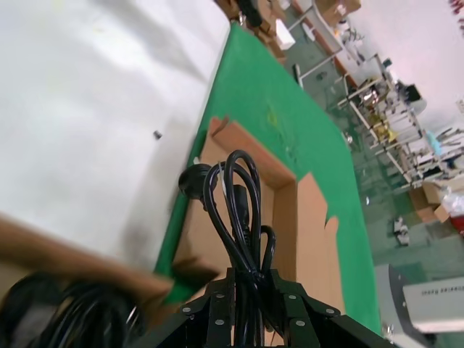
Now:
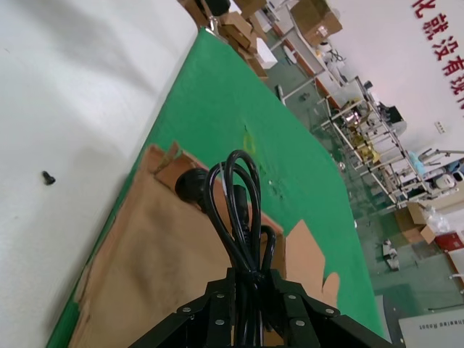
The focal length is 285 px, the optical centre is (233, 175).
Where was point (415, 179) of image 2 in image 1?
[432, 159]
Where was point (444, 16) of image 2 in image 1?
out of view
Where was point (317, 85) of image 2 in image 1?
[336, 63]
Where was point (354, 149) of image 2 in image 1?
[370, 128]
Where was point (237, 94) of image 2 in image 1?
[262, 79]
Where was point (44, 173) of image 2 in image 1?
[155, 132]
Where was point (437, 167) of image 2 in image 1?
[456, 147]
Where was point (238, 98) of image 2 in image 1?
[262, 82]
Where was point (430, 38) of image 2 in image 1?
[456, 12]
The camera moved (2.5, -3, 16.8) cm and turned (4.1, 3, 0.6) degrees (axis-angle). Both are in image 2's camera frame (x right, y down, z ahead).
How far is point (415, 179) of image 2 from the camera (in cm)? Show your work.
In image 1: (432, 159)
Lens distortion: small
Corrected for the turn = (432, 159) rotated by (-4.1, -3, -0.6) degrees = (410, 178)
Disparity in x = 410 − 415 = -5 px, too small to triangulate
Depth ≈ 494.0 cm
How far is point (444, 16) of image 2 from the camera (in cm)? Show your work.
In image 1: out of view, so can't triangulate
Depth ≈ 406.6 cm
